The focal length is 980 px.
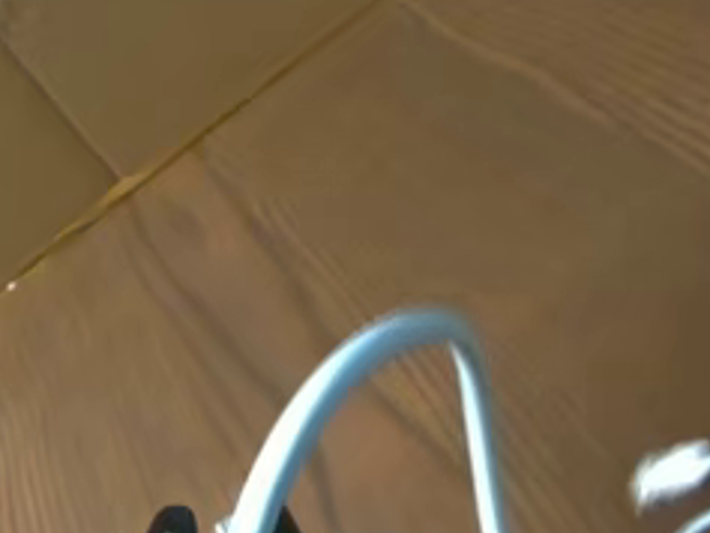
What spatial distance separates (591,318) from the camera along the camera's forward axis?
0.474 metres

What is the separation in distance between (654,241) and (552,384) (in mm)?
89

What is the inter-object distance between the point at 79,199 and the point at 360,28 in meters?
0.262

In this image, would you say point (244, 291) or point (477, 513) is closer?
point (477, 513)

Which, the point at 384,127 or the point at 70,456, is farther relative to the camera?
the point at 384,127

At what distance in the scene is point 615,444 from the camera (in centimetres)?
42.5

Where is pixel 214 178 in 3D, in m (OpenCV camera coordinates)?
(-0.107, -0.067, 0.724)

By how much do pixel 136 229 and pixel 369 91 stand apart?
0.669 ft

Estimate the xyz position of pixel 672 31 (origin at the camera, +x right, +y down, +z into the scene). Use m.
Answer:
(0.177, -0.134, 0.585)

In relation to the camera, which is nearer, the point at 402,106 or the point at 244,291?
the point at 244,291

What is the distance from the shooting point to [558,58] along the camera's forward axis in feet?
2.029

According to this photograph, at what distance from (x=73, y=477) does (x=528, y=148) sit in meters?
0.330

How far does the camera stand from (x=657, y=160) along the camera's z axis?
0.523 meters

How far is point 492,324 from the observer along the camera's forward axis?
0.499m

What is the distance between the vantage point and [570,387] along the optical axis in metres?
0.453

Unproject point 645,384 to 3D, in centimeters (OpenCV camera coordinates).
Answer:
(12.0, 5.0, 43.7)

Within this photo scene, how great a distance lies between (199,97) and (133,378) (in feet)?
0.853

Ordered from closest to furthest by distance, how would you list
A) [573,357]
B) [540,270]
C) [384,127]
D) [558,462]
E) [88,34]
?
[558,462]
[573,357]
[540,270]
[384,127]
[88,34]

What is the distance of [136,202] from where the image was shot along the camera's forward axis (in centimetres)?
76.1

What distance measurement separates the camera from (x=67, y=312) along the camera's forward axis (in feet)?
2.297

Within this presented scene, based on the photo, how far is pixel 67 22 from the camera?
27.31 inches

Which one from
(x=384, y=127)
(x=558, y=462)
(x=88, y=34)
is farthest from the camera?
(x=88, y=34)

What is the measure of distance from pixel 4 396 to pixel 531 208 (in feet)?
1.264
